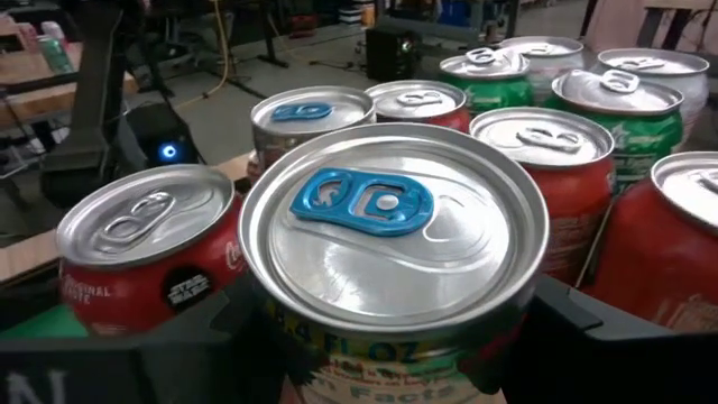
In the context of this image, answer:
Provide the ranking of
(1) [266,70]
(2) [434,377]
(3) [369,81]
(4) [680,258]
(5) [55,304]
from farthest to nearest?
(1) [266,70], (3) [369,81], (5) [55,304], (4) [680,258], (2) [434,377]

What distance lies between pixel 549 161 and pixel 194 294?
12.9 centimetres

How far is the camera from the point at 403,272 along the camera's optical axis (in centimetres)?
6.2

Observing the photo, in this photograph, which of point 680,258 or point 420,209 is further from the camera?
point 680,258

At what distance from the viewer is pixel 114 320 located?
0.339 ft

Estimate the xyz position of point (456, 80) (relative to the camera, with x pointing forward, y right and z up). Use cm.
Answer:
(21.2, 5.8, 6.9)

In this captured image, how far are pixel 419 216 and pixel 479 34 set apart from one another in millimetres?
3480

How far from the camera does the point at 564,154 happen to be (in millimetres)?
137

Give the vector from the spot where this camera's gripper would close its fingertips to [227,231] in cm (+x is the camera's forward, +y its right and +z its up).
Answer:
(0.7, -5.2, 0.8)

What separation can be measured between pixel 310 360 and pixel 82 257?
81 millimetres

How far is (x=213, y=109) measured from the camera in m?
3.186

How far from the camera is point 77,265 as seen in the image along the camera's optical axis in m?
0.103

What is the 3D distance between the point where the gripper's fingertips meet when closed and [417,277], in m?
0.049

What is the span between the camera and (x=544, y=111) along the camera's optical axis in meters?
0.164

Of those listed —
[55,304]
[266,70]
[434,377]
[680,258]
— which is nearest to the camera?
[434,377]

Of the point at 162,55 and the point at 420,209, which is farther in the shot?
the point at 162,55

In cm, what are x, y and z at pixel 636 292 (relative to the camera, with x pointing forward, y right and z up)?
(11.6, 9.0, -3.0)

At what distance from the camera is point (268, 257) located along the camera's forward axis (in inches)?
2.65

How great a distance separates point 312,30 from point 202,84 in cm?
200.8

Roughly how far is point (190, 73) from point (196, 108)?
1110 millimetres

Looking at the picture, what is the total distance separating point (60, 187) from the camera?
403 mm

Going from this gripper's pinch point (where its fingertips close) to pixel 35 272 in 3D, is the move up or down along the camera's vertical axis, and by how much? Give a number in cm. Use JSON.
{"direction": "down", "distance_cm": 7.5}

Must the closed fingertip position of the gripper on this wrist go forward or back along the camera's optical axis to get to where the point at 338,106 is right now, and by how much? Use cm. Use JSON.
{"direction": "forward", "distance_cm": 4.7}

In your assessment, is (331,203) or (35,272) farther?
(35,272)

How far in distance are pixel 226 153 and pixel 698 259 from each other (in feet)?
8.589

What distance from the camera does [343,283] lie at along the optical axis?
2.44 inches

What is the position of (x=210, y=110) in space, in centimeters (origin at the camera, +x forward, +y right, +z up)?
(316.5, -126.9, 76.6)
